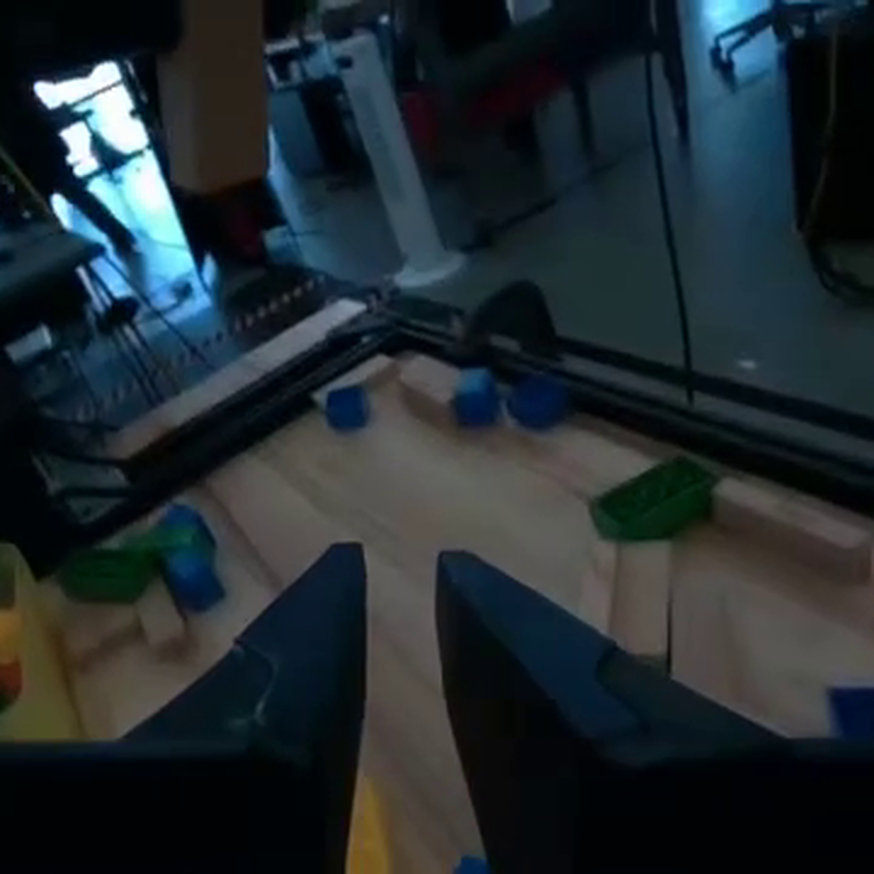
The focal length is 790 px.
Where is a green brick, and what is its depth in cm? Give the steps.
Pixel: (661, 501)
Edge pixels: (603, 534), (712, 476)
Size in the image = sqrt((712 - 603)^2 + (534 - 476)^2) = 123 px
Physical size: about 6.6 cm
Depth = focal length * physical size / size in the image = 790 * 6.6 / 123 = 42.4 cm
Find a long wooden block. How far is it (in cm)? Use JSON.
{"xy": [758, 511], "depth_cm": 39.3}
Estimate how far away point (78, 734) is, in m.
0.469
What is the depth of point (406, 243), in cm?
304.0
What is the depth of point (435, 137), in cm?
310.9
